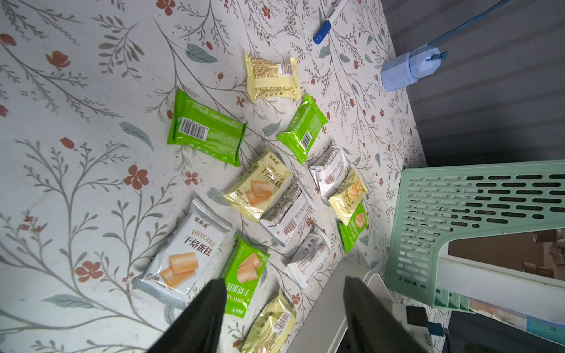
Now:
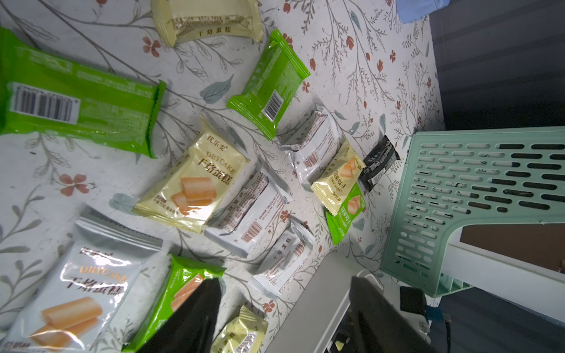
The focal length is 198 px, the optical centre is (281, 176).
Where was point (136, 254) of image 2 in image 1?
[221, 228]
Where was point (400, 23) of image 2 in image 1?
[385, 91]
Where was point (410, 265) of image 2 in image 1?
[410, 279]
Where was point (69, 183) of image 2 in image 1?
[189, 177]
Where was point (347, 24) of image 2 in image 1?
[350, 91]
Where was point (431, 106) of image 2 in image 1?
[414, 150]
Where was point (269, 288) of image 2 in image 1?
[299, 277]
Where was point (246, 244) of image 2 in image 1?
[285, 237]
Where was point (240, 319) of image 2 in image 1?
[279, 298]
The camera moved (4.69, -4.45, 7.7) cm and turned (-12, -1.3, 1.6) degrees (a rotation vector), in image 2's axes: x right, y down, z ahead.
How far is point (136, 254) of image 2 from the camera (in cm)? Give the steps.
In image 1: (221, 228)
Lens distortion: small
Without the rotation = (221, 228) rotated by (12, 1.3, -1.6) degrees = (229, 187)
Shift in x = 229 - 136 = 93 px
Pixels from centre = 229 - 281 = -52 px
Depth = (focal length × move right - pixels from centre × move ahead) / shift = (198 × 4.69 - (-52) × 7.7) / 93 = (928.62 - (-400.4)) / 93 = 1329.02 / 93 = 14.3 cm
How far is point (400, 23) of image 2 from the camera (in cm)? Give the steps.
In image 1: (385, 91)
Lens distortion: small, but non-square pixels can throw off triangulation
Depth ≈ 32.4 cm
